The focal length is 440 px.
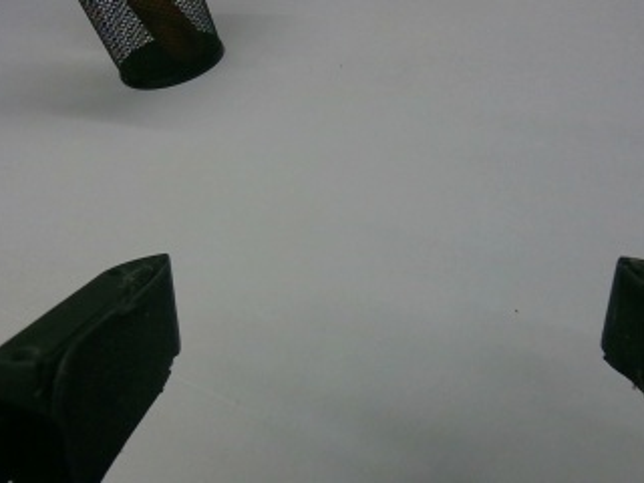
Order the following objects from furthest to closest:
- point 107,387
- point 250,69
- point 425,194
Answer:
point 250,69
point 425,194
point 107,387

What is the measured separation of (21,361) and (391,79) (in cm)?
26.6

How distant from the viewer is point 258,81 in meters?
0.309

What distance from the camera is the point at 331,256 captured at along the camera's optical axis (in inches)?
7.43

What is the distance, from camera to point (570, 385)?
13.4 centimetres

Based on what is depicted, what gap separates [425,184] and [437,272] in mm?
53

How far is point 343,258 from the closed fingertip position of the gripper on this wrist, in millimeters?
76

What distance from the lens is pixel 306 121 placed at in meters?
0.262

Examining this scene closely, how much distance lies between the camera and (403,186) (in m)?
0.210

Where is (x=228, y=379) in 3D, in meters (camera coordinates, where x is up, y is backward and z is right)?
(-0.050, -0.160, -0.033)

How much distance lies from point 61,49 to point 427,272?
0.419m

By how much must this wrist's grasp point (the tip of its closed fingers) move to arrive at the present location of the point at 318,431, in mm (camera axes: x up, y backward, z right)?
(-55, -30, -17)

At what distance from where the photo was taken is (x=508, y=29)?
0.977 ft

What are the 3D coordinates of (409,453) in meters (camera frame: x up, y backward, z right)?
(-0.065, -0.131, 0.027)

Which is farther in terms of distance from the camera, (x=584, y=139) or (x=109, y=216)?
(x=109, y=216)

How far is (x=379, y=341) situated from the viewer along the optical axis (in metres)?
0.158

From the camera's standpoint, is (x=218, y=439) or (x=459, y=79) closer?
(x=218, y=439)

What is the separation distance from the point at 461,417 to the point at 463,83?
7.95 inches

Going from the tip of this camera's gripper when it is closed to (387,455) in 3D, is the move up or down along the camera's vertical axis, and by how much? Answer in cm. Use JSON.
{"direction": "down", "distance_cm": 5.9}

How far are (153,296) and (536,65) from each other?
0.890ft

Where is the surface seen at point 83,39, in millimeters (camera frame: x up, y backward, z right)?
(191, -424, -224)

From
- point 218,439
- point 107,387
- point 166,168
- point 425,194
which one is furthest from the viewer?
point 166,168

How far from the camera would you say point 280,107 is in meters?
0.280

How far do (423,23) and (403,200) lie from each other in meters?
0.194

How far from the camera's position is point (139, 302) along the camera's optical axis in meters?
0.072

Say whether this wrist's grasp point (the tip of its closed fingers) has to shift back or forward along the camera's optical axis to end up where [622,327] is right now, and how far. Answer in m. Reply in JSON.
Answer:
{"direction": "back", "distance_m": 0.034}

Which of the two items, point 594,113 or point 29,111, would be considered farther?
point 29,111
